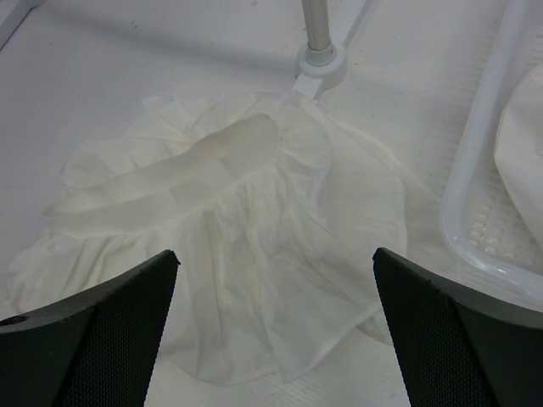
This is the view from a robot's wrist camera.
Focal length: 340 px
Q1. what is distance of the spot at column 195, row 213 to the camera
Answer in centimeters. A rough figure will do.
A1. around 31 centimeters

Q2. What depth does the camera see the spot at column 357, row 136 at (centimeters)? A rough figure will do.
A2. around 37 centimeters

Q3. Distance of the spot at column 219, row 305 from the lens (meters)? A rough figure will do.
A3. around 0.33 meters

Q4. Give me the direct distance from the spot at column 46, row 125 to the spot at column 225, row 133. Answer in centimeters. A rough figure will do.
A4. around 31 centimeters

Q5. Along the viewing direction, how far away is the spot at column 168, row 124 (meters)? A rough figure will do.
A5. around 0.39 meters

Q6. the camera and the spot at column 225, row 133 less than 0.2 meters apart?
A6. no

